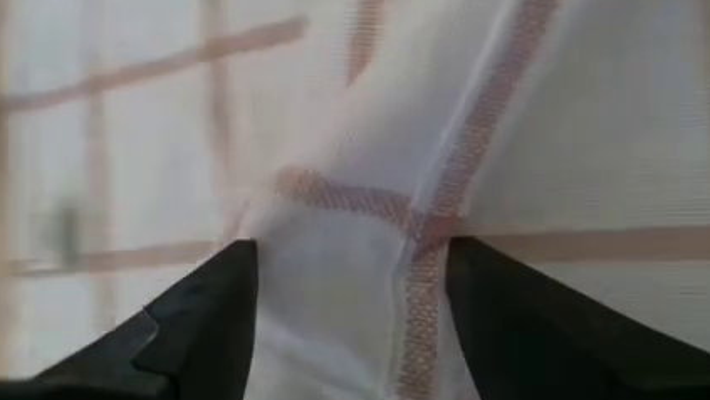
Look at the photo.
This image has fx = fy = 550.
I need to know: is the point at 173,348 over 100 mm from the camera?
No.
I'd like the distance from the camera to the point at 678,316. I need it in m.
0.118 m.
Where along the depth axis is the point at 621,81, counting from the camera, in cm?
12.2 cm.
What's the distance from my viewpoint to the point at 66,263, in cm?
19.4 cm.
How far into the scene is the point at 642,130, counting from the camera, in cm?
12.1 cm.
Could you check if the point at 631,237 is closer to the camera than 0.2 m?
Yes.
